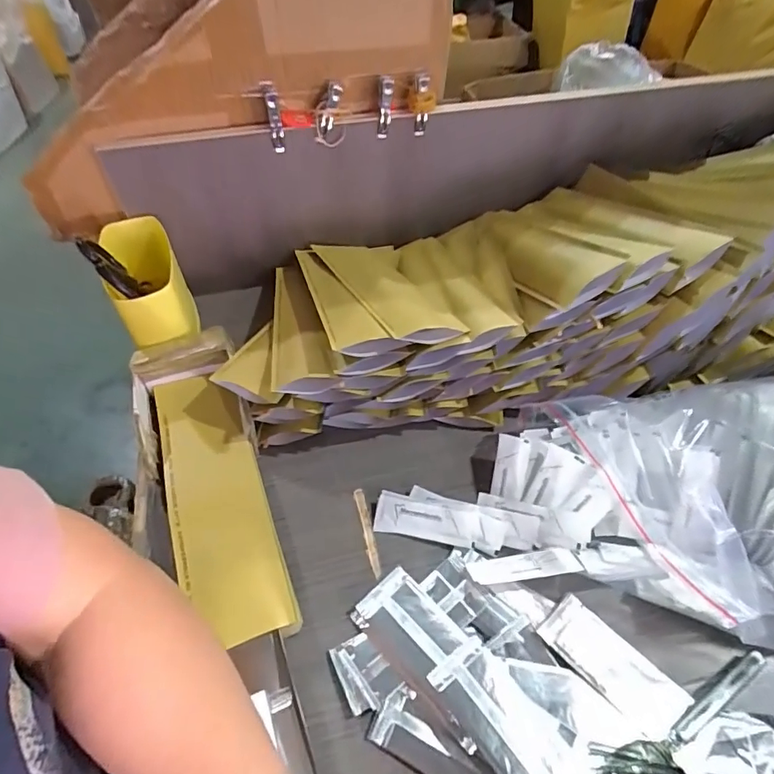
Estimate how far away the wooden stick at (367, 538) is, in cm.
43.5
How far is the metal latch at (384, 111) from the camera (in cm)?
53.1
